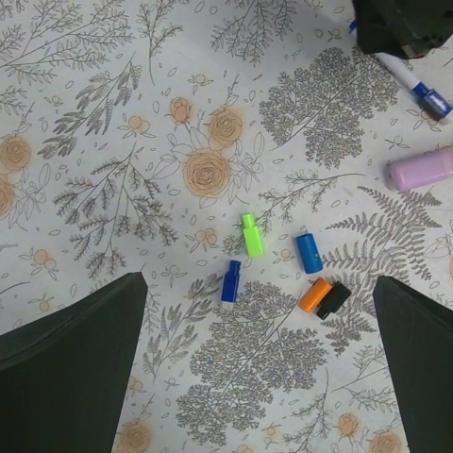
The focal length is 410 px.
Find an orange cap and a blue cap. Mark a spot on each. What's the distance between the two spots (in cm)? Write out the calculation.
Orange cap: pixel (322, 287), depth: about 33.6 cm
Blue cap: pixel (305, 241), depth: about 32.7 cm
Gap across the image: about 4.1 cm
Depth gap = 33.6 - 32.7 = 0.9 cm
Total distance = sqrt(gap across the image^2 + depth gap^2) = sqrt(4.1^2 + 0.9^2) = 4.2 cm
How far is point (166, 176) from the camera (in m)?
0.335
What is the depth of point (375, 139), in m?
0.333
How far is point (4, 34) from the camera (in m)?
0.325
